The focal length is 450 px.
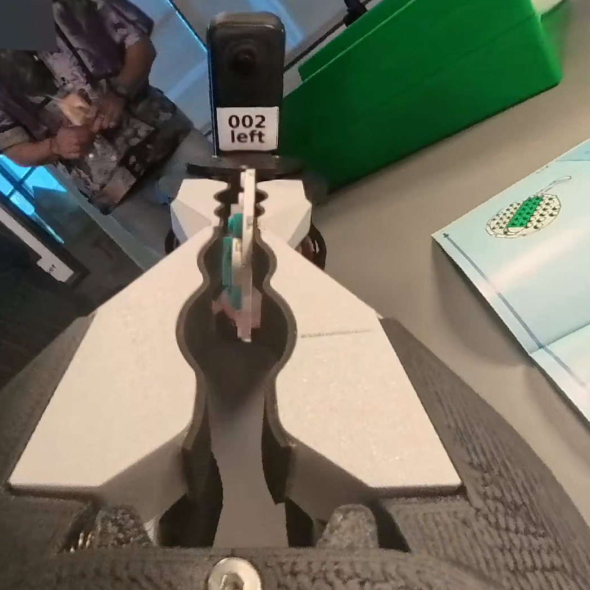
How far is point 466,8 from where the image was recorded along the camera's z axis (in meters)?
0.30

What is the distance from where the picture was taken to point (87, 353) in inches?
3.28

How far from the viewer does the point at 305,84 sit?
0.37 metres

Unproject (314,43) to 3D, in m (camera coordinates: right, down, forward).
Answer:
(0.090, -1.477, 2.601)

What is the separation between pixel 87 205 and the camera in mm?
3176

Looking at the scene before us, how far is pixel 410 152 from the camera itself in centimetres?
39.3

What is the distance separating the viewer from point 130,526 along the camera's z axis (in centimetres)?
5.8

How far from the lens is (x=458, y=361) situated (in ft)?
0.64

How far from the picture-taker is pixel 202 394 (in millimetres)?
79

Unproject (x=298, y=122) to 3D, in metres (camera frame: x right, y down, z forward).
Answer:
(0.000, -0.154, 0.395)

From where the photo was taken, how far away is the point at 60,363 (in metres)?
0.08

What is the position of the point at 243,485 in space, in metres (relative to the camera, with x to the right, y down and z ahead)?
(-0.027, 0.087, 0.214)
